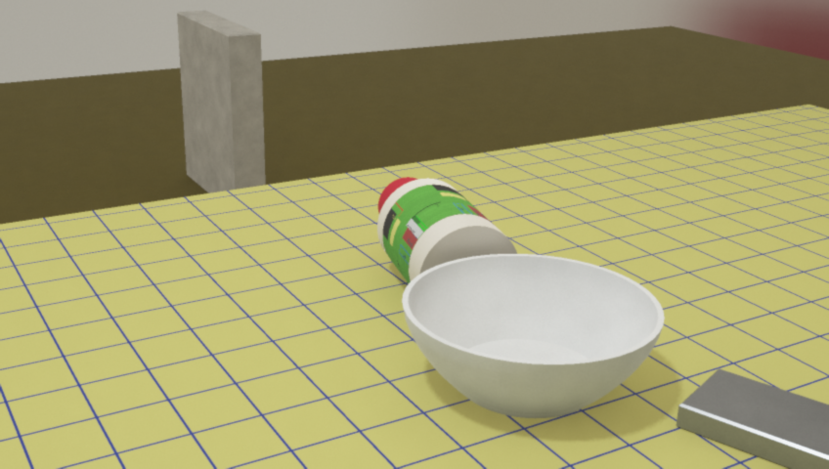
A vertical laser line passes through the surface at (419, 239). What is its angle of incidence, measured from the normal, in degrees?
54
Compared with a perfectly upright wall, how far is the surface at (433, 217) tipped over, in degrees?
63
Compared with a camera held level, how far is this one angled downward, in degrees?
21
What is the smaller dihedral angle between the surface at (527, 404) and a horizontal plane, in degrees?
51
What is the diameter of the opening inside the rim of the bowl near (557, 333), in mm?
96
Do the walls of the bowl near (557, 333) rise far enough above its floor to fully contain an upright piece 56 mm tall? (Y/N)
N.
